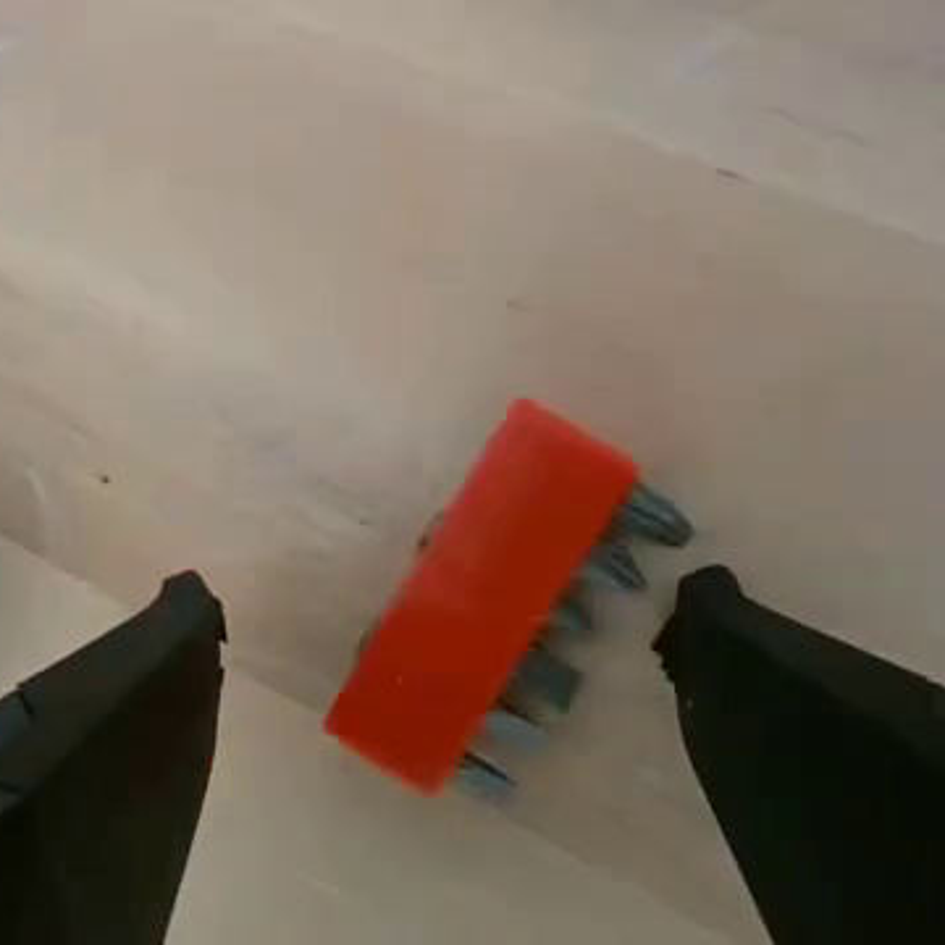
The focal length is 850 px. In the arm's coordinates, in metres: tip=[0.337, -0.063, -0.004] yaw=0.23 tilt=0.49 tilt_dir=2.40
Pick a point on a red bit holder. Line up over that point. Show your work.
Red bit holder: pixel (492, 626)
Where the gripper would land: (457, 620)
Offset right in the picture ≈ 0.005 m
Offset up in the picture ≈ 0.000 m
Picture right, in the arm's axes = (cos(yaw), sin(yaw)) = (cos(0.23), sin(0.23)) = (0.974, 0.228)
Picture up, in the arm's axes = (-sin(yaw), cos(yaw)) = (-0.228, 0.974)
Move = offset right · picture right + offset up · picture up = 0.005 · (0.974, 0.228) + 0.000 · (-0.228, 0.974) = (0.005, 0.001) m
Goal = tip + move = (0.337, -0.063) + (0.005, 0.001) = (0.342, -0.062) m
Distance to move = √(0.005² + 0.001²) = 0.005 m
Lined up already (within 0.02 m)? 0.005 < 0.02, so yes
